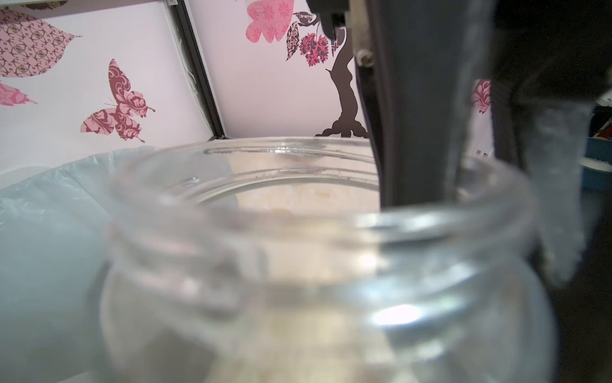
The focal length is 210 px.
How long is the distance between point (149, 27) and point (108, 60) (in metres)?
0.154

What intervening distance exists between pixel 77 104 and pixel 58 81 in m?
0.044

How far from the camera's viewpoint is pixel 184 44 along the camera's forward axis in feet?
2.220

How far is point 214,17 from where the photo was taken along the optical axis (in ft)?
2.065

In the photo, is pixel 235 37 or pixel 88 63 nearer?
pixel 88 63

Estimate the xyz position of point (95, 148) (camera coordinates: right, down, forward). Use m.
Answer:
(-0.492, -0.076, 0.490)

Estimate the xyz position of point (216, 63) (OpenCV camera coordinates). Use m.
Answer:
(-0.309, -0.380, 0.715)

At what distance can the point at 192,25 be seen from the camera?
65.5cm

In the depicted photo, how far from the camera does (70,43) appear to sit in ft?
1.391

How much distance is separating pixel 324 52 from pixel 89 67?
56.7 centimetres

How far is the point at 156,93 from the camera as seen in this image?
2.046 ft

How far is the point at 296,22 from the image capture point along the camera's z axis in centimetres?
59.8

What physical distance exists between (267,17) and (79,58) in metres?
0.443

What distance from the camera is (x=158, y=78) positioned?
2.055ft

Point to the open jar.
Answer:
[297, 266]

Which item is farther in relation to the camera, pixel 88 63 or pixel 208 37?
pixel 208 37

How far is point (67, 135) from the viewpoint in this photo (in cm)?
43.7

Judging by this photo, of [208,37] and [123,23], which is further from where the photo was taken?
[208,37]
